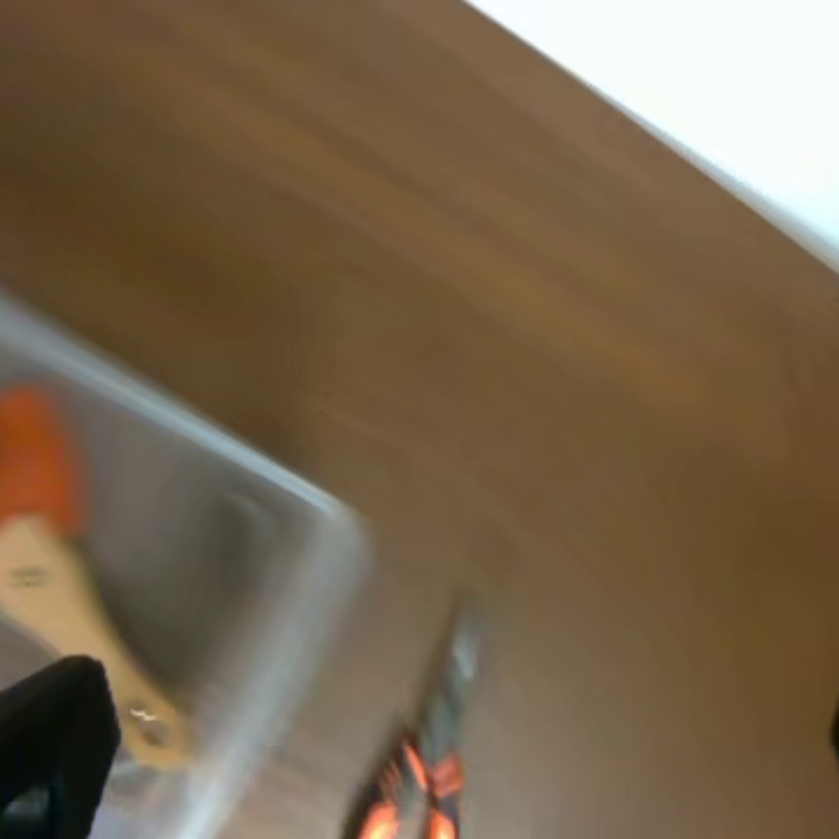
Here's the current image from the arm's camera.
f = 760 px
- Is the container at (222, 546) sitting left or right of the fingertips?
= left
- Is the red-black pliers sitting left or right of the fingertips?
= left
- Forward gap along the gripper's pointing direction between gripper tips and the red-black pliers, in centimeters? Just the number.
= 20.5
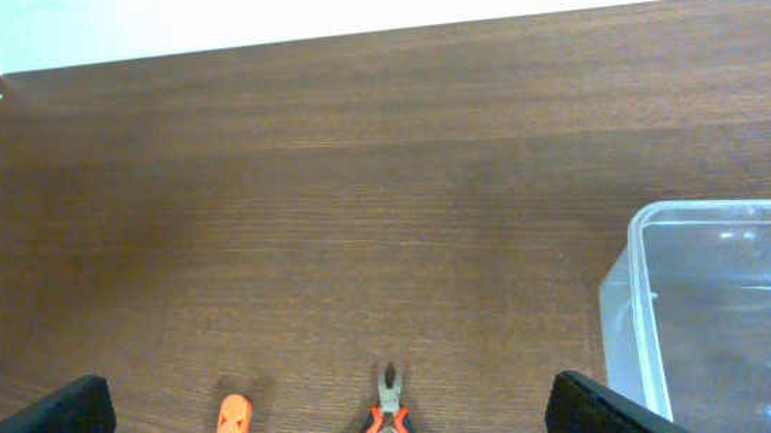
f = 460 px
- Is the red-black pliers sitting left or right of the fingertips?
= right
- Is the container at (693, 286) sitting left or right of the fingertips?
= right
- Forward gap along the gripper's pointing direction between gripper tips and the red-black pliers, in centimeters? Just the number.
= 16.0
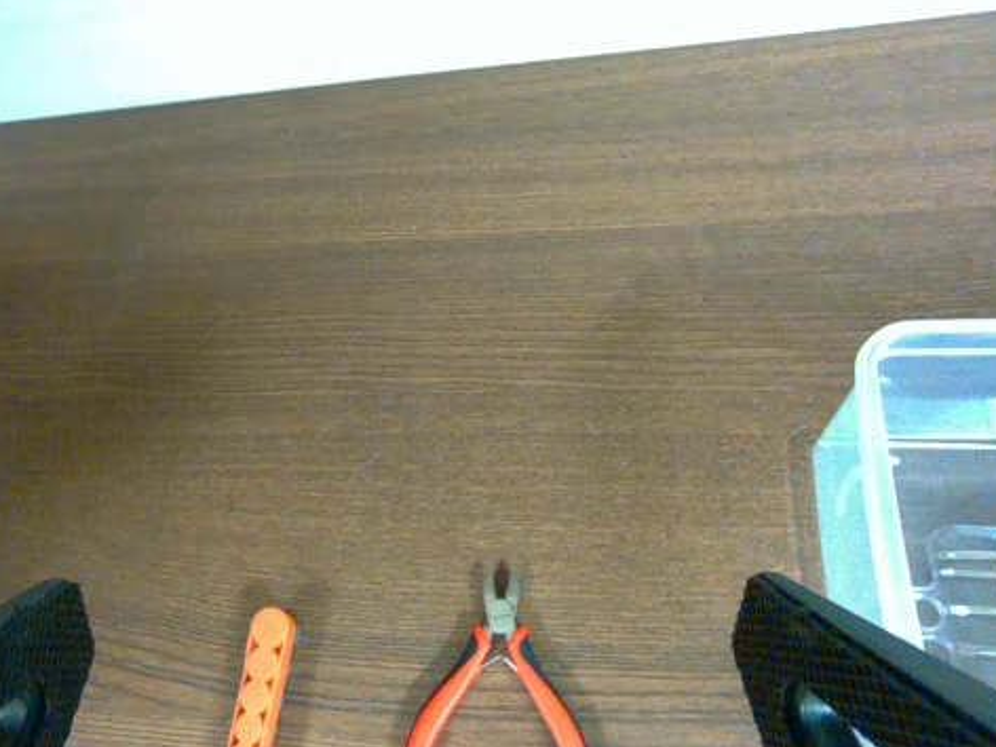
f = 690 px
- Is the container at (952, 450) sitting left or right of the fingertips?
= right
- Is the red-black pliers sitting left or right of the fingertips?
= right
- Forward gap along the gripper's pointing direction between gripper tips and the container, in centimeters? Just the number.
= 19.7
